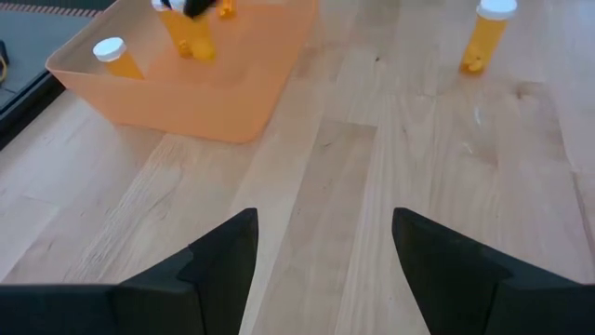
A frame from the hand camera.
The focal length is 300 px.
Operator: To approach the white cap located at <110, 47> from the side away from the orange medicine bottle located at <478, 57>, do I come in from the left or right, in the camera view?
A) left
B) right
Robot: A)
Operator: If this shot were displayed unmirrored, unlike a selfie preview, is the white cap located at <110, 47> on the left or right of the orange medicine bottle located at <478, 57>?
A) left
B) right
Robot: A)
